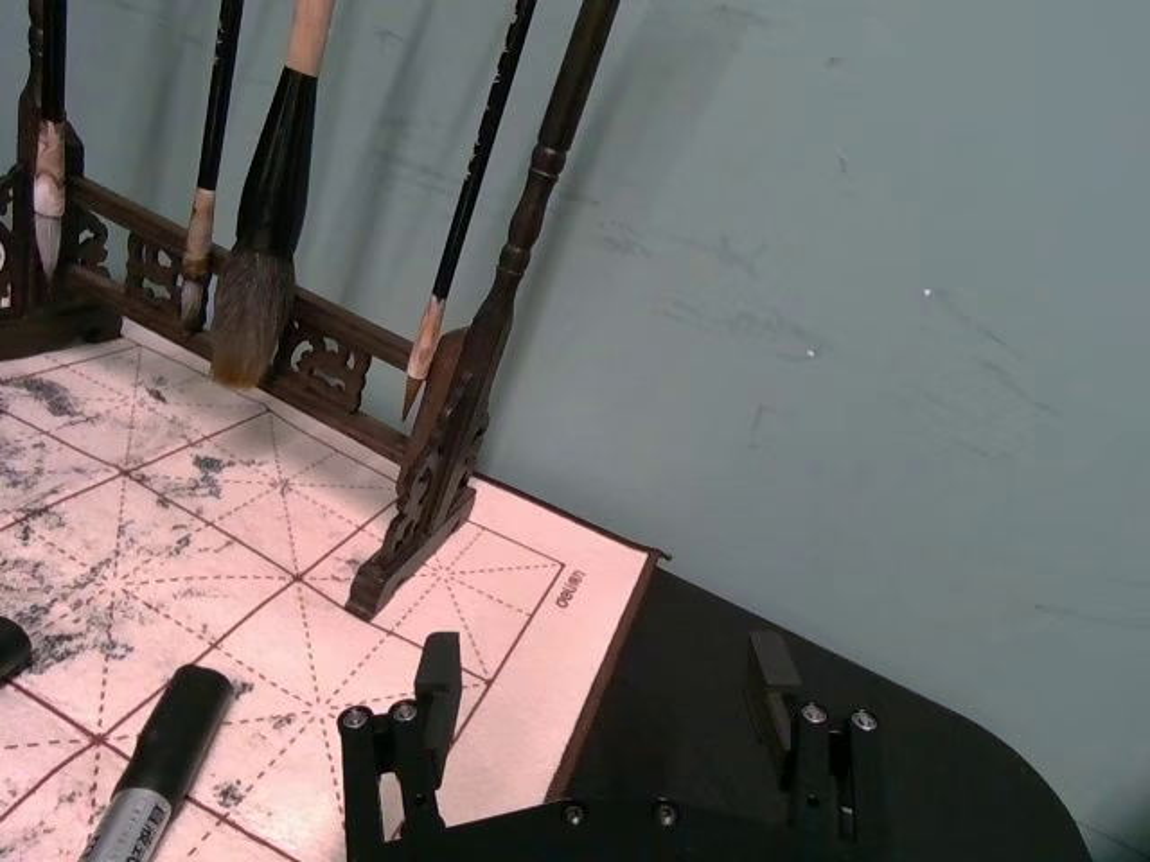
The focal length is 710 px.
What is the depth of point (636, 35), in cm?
34.2
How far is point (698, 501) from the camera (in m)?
0.41
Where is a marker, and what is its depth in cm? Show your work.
Pixel: (162, 771)
Edges: (132, 757), (191, 787)
Size in pixels = sqrt((191 - 132)^2 + (787 - 757)^2) = 66 px
True size: about 2.0 cm
Depth = focal length * true size / size in pixels = 710 * 2.0 / 66 = 21.5 cm
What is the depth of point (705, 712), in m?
0.32
